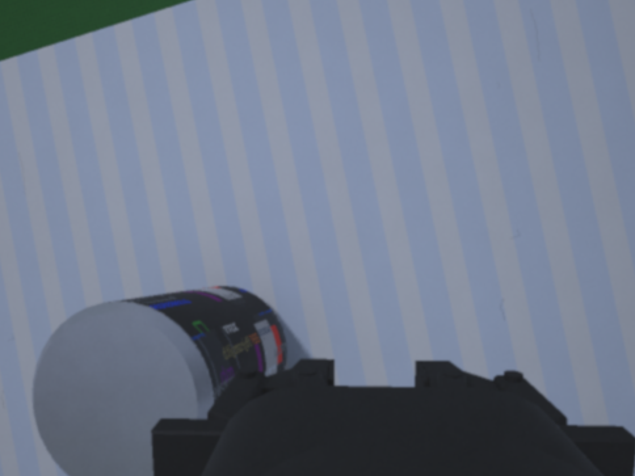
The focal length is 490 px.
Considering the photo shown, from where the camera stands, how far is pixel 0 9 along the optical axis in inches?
53.29

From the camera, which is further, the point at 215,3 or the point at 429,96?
the point at 215,3

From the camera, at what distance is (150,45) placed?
0.992ft

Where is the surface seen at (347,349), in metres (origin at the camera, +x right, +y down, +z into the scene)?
(0.017, 0.063, 0.271)

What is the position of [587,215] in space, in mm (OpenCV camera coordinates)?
(139, -11, 249)

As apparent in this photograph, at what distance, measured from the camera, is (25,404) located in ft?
1.021

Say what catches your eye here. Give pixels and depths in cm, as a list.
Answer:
- can [143,376]: 17.6 cm

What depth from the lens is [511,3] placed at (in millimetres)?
261

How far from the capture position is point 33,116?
0.317 m

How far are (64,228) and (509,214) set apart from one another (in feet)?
0.866

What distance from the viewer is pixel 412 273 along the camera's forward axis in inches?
10.47

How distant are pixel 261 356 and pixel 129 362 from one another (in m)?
0.069

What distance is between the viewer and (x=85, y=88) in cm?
31.0

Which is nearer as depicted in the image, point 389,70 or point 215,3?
point 389,70

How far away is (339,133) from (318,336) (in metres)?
0.115

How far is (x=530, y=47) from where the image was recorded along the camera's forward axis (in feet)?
0.848

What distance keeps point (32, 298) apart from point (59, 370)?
155 millimetres
